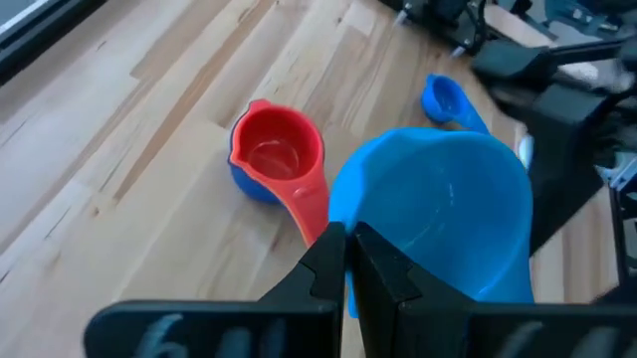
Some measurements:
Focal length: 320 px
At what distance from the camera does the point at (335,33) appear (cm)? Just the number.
44.9

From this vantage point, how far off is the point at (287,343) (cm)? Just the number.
3.7

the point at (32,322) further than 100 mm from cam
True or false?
True

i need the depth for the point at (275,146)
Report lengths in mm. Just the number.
327

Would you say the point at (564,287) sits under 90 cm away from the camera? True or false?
True

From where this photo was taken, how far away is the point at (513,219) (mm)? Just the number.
124

